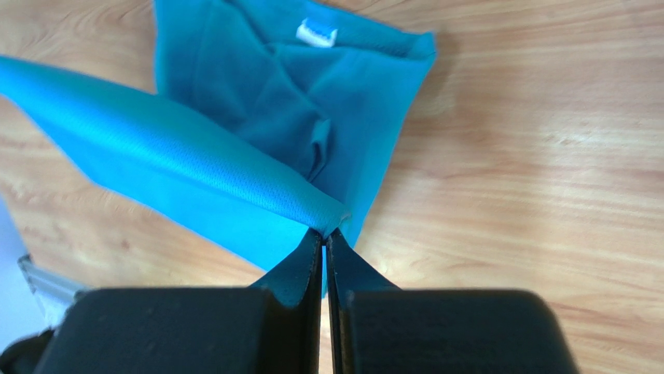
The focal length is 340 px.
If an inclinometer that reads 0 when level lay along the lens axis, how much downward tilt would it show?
about 55 degrees
